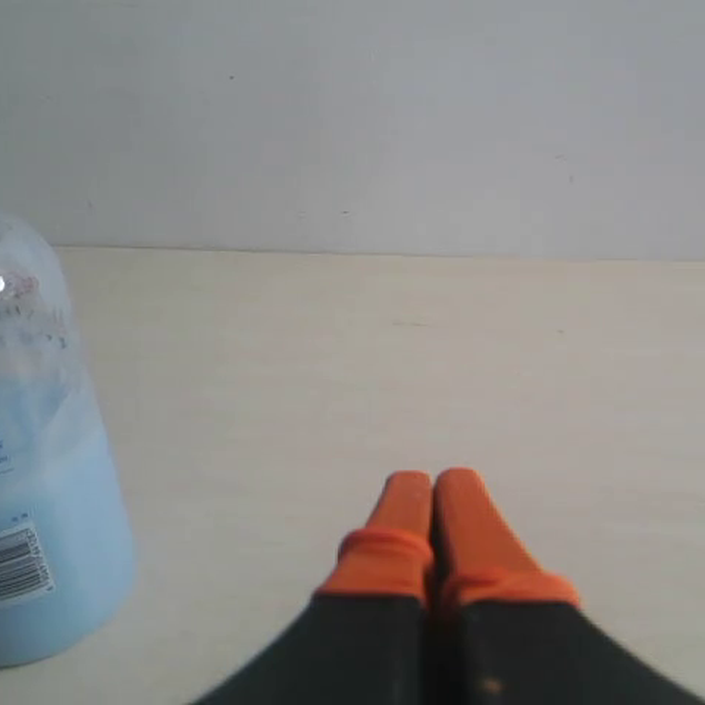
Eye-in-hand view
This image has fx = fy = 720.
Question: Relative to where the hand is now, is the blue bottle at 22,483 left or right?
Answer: left

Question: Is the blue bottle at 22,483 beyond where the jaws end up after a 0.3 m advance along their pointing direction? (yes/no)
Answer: no

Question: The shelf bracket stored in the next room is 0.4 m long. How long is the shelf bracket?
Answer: 0.4 m

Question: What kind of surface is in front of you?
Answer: It is a plain, pale beige tabletop with a light grey wall behind it.

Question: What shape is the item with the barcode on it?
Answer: Roughly cylindrical, narrowing towards the top

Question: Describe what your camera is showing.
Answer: A light blue container with a barcode label stands at the left edge of a pale surface, while orange-tipped gripper fingers reach in from the bottom, close together.

